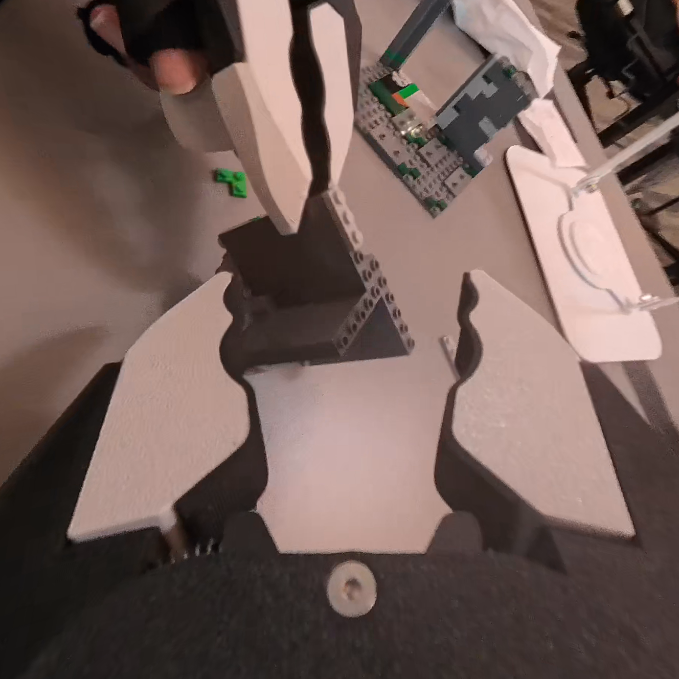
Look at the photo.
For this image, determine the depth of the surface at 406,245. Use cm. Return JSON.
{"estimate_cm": 28.4}
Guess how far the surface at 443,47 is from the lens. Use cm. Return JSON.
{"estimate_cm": 39.7}
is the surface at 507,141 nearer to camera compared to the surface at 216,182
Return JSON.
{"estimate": false}
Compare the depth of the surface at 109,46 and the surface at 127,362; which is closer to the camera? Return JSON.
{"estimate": "surface at 127,362"}
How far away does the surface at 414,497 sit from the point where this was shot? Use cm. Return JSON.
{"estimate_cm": 23.1}
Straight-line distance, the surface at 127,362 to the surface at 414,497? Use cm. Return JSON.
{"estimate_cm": 18.3}
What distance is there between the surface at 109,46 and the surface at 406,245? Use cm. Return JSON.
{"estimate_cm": 19.8}
